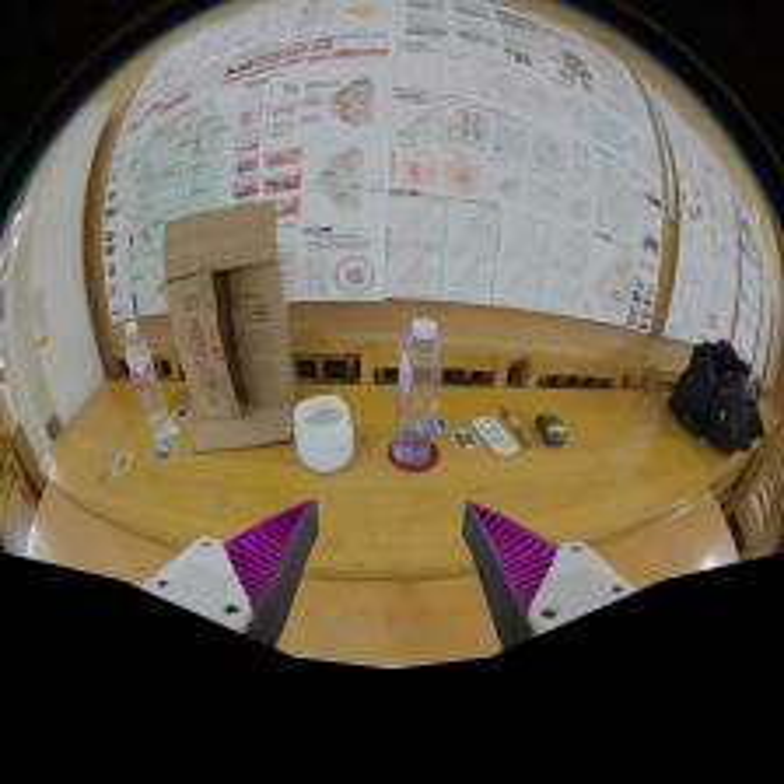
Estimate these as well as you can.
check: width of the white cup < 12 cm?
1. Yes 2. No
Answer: 1. Yes
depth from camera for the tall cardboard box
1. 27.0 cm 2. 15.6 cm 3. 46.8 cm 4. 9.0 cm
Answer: 3. 46.8 cm
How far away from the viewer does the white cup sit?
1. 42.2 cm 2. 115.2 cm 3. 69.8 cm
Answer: 1. 42.2 cm
